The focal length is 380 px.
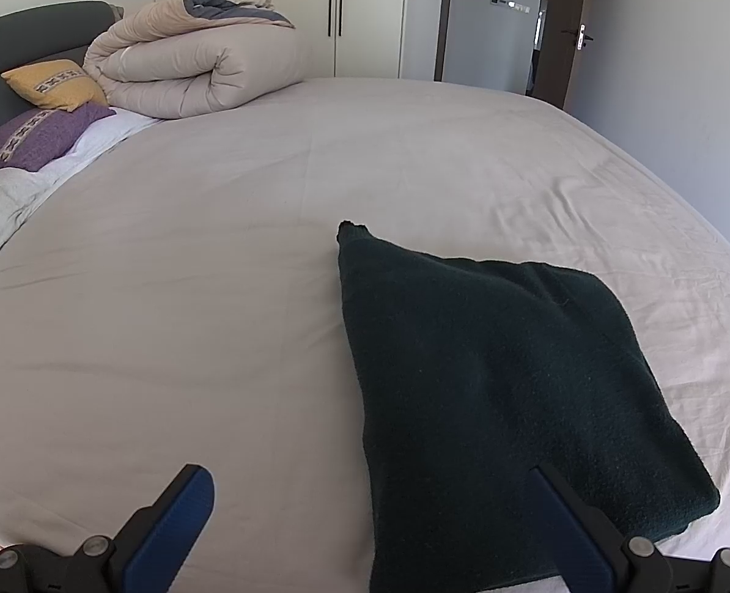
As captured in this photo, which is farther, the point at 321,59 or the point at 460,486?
the point at 321,59

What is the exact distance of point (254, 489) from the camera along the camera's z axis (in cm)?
19.8

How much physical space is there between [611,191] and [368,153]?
1.559ft

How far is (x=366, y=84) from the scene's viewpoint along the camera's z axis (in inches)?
48.79

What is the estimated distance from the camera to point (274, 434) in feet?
0.750

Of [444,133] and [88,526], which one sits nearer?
[88,526]

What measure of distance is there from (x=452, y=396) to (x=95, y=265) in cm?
44.8

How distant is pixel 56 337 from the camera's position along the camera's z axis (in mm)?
298

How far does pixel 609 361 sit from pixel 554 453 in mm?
116

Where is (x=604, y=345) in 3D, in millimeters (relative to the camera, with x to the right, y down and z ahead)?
(214, 36, 284)

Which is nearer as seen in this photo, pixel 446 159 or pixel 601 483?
pixel 601 483

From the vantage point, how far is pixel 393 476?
7.86 inches

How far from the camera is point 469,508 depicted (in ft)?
0.601

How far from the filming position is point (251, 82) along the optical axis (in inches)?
37.52

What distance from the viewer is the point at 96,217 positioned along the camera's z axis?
0.498 m

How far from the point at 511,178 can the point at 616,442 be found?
19.12 inches

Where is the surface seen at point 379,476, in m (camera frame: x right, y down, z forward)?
(0.009, 0.104, 0.200)

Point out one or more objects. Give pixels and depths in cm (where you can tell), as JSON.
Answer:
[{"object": "yellow cushion", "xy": [54, 84]}, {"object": "rolled beige duvet", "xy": [195, 68], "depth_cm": 90.8}, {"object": "white bed sheet", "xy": [183, 301], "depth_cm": 33.1}, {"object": "dark green knitted garment", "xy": [496, 398], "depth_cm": 24.2}, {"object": "purple cushion", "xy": [36, 139]}]
